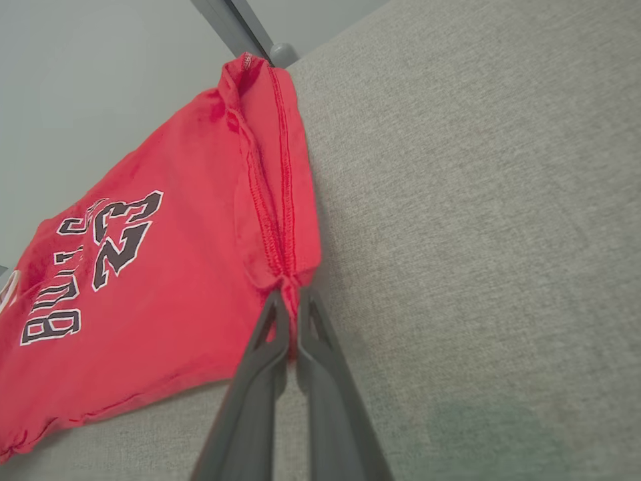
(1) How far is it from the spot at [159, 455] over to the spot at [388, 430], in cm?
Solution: 12.2 cm
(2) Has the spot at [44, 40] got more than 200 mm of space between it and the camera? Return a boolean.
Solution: True
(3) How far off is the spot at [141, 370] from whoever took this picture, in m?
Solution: 0.169 m
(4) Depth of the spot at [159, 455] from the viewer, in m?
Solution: 0.153 m
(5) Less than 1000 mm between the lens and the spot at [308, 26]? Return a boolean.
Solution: True
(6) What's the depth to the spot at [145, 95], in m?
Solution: 0.561 m
